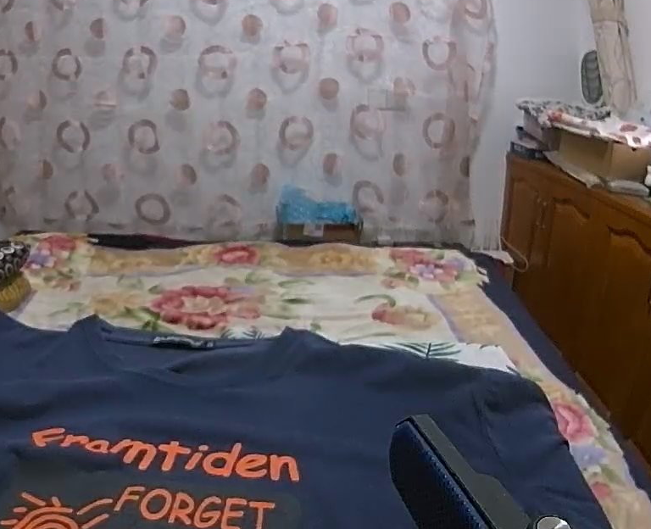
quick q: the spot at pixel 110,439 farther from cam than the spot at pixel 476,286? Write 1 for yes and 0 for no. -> 0
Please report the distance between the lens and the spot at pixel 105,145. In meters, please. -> It's about 2.03 metres away.
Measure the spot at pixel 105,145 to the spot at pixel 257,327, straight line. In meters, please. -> Somewhere around 1.36 metres.
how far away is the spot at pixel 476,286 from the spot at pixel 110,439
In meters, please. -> Close to 1.22 metres.
